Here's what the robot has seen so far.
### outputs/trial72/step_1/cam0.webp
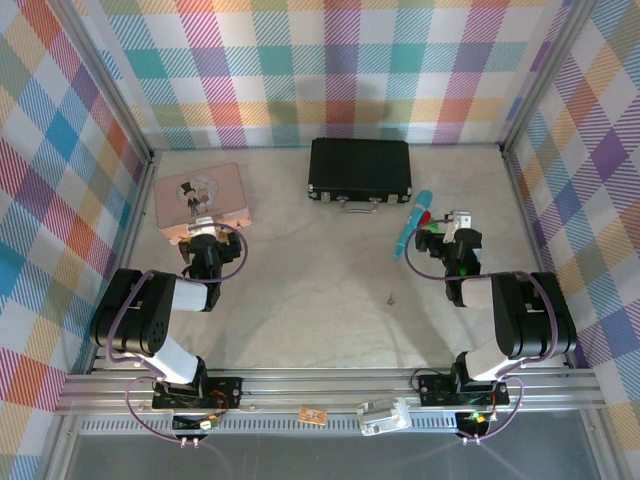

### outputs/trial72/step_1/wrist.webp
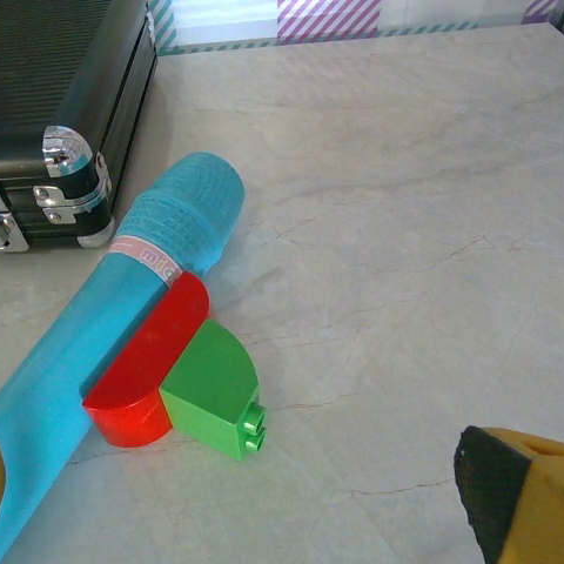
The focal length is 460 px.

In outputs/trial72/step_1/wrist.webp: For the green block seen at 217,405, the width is 3.4 centimeters.
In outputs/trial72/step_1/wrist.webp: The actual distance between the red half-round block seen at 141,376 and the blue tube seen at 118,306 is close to 3.0 centimeters.
